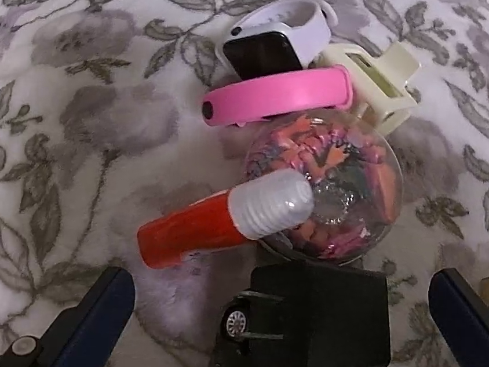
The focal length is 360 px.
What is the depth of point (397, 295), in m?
0.153
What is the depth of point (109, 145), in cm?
16.2
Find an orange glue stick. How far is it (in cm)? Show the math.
Location: (275, 202)
Endpoints: (216, 193), (234, 245)
Size in pixels = sqrt((234 - 216)^2 + (245 - 193)^2) = 55 px
Actual size: about 1.8 cm
Distance = focal length * actual size / size in pixels = 360 * 1.8 / 55 = 11.8 cm
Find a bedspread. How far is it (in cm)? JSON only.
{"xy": [11, 89], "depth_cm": 16.5}
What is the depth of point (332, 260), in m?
0.137
